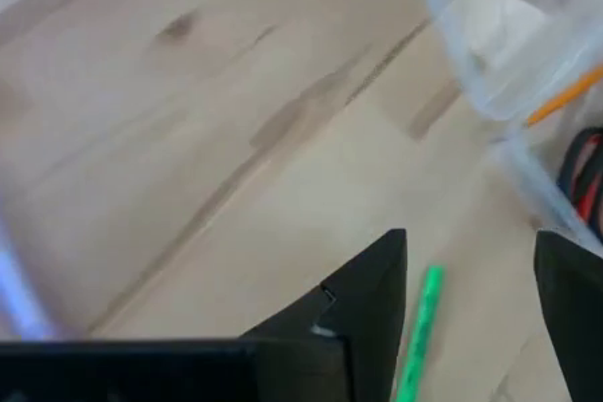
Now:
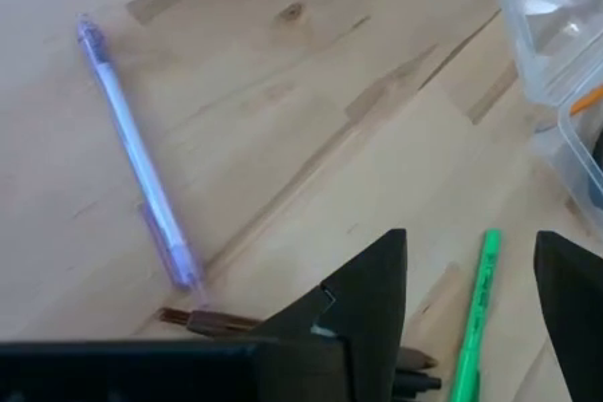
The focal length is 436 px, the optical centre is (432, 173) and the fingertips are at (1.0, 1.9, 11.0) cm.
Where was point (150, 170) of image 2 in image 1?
[2, 238]
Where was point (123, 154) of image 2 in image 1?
out of view
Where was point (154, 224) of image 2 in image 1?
[7, 300]
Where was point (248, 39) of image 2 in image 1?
[125, 62]
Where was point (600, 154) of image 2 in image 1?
[571, 168]
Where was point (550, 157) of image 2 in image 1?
[508, 174]
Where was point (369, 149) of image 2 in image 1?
[282, 182]
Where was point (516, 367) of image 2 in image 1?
out of view
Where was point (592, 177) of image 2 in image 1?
[553, 201]
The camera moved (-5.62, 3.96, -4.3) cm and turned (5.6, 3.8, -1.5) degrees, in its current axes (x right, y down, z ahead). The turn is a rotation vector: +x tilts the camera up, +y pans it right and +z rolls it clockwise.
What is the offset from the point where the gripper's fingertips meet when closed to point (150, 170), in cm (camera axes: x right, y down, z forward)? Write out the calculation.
In image 1: (2, 238)
Lens distortion: small
Without the rotation = (2, 238) rotated by (-5.6, -3.8, 1.5) degrees = (-71, 276)
Parallax in x = -71 - 150 = -221 px
Pixels from centre = -71 - 432 = -503 px
Depth = (focal length × move right - pixels from centre × move ahead) / parallax = (436 × (-5.62) - (-503) × (-4.3)) / (-221) = (-2450.32 - 2162.9) / (-221) = -4613.22 / (-221) = 20.9 cm
Right of the camera ≈ -13.7 cm
Down from the camera ≈ -0.2 cm
From the fingertips = (right, down, depth) - fingertips = (-13.7, -0.2, 20.9) - (1.0, 1.9, 11.0) = (-14.7, -2.1, 9.9) cm
Between the fingers? no
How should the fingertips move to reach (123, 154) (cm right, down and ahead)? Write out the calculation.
In image 1: out of view, so can't triangulate
Depth by eye ≈ 20.2 cm
Right of the camera ≈ -14.5 cm
Down from the camera ≈ -0.9 cm
From the fingertips = (right, down, depth) - fingertips = (-14.5, -0.9, 20.2) - (1.0, 1.9, 11.0) = (-15.5, -2.8, 9.2) cm
Between the fingers? no
